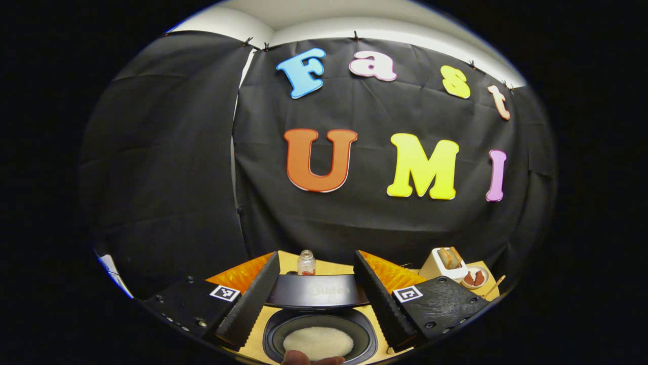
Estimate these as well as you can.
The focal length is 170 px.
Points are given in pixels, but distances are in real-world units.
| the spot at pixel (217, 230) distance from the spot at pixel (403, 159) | 931 millimeters |
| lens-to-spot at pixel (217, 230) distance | 641 millimeters |
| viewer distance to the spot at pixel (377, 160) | 638 millimeters |
